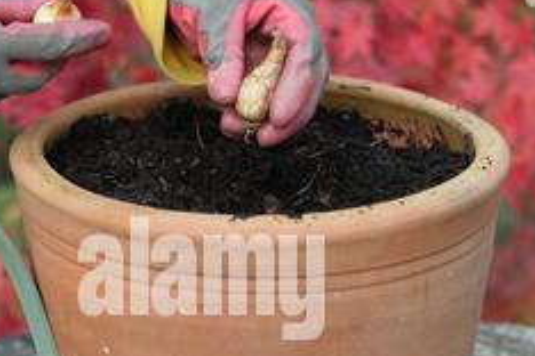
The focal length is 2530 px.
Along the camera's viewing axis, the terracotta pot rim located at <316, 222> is 177 centimetres out.
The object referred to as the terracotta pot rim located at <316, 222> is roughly 36 centimetres long.
